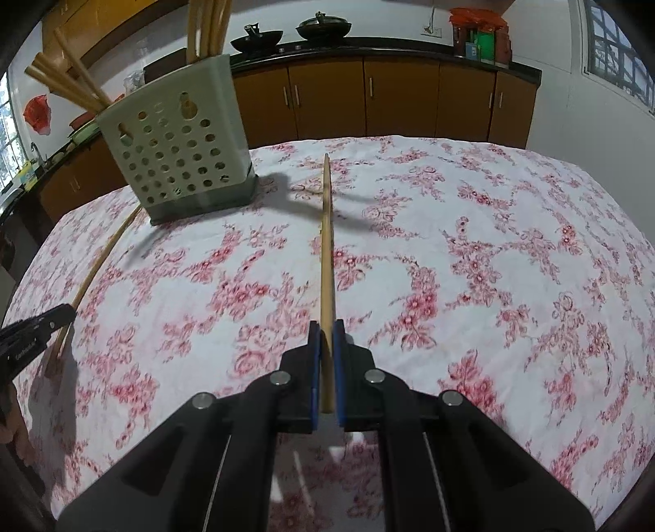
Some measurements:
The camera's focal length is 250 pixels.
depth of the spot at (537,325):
5 in
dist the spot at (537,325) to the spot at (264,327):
7 in
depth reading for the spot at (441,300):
6 in
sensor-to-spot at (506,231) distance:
7 in
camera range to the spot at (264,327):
6 in
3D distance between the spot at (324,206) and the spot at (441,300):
5 in
